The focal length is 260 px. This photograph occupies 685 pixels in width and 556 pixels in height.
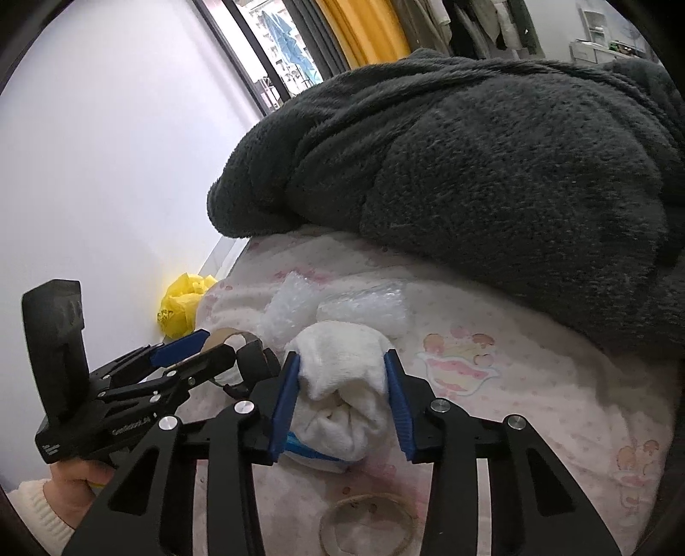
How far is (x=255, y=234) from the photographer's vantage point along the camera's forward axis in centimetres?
35.2

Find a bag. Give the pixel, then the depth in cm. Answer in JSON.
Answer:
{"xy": [184, 304], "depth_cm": 95.2}

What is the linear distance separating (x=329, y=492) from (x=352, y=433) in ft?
0.18

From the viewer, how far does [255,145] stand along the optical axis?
24.8 centimetres

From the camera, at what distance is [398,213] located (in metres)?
0.19

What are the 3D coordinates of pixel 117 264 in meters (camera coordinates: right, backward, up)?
(-0.954, -0.812, 0.102)

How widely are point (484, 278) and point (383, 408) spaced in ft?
0.38

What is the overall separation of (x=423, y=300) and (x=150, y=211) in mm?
1315

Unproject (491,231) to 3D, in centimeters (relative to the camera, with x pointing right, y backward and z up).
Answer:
(8.9, -13.7, 3.4)

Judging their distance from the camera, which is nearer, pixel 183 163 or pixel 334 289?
pixel 334 289

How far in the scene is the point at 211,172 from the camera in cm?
135.9

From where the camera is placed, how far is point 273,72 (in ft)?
5.12

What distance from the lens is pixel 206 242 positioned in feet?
4.31

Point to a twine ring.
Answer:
[368,526]

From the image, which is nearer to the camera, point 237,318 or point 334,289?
point 334,289

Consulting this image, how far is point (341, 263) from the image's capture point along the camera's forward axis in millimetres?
263

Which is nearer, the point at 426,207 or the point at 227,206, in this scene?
the point at 426,207

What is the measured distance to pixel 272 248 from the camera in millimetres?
329

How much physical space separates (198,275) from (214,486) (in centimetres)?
126.5
